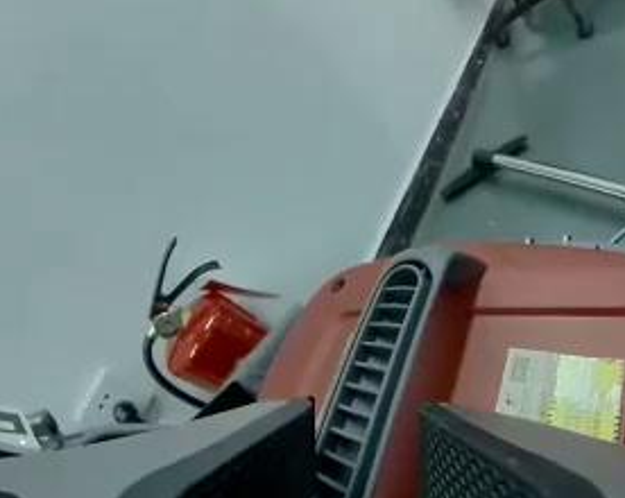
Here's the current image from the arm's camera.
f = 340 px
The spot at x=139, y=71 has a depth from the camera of 19.2 in.
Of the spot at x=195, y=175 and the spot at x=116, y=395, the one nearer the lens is the spot at x=116, y=395.
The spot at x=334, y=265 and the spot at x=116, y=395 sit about 17.8 in from each other.
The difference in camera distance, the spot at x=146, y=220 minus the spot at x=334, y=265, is -7.9 in.
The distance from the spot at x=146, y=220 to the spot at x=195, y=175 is 4.3 in.
